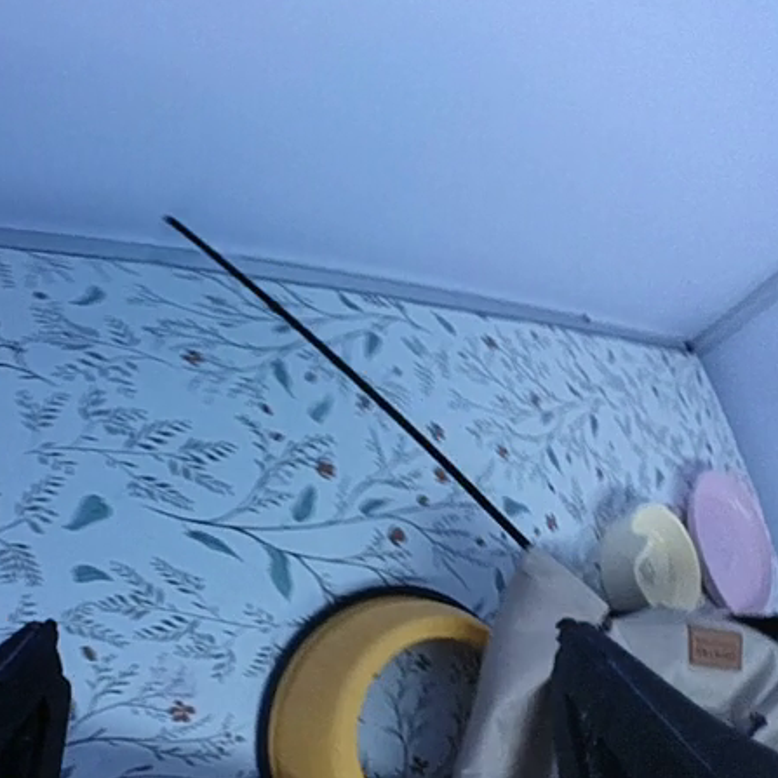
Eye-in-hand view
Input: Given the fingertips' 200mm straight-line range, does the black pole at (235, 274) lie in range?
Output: nope
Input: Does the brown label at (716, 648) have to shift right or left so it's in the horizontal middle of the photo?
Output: left
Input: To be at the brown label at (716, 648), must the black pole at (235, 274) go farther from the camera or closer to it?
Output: closer
